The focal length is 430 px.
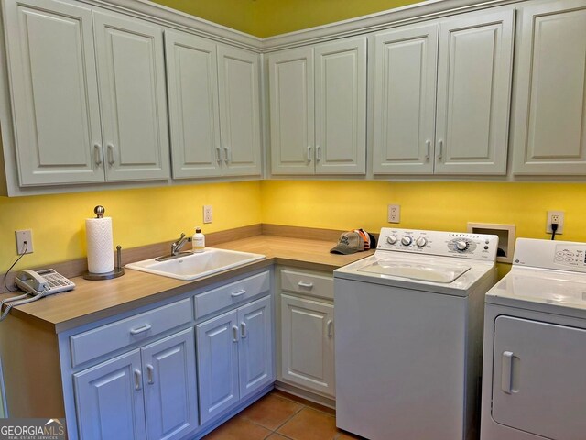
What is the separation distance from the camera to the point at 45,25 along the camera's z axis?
5.71 ft

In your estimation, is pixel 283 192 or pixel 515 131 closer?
pixel 515 131

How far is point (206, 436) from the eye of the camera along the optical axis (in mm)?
2312

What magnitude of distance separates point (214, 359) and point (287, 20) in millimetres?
2319

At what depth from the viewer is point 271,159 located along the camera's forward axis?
9.53 feet

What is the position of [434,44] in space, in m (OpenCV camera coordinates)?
(0.73, -0.90, 2.21)

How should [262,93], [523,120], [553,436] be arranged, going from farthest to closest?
[262,93] → [523,120] → [553,436]

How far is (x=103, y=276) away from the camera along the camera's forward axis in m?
2.13

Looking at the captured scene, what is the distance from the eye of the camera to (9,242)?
1.97m

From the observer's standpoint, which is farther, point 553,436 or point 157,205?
point 157,205

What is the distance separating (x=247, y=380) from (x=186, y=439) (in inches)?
17.8

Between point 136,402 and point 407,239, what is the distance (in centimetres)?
164

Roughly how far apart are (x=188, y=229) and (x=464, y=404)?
6.11ft

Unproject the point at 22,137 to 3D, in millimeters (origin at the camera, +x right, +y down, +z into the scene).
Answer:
(-1081, -331, 1714)

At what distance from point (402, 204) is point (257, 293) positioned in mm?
1068

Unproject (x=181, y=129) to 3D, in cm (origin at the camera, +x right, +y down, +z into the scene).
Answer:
(-61, -49, 234)

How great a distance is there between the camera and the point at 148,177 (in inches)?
86.6

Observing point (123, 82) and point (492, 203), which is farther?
point (492, 203)

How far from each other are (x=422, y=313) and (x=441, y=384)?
33 cm

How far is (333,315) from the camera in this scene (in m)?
2.36

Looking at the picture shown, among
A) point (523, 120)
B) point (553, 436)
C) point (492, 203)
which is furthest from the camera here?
point (492, 203)

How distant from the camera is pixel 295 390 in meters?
2.68

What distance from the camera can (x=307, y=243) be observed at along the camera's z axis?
9.75 feet
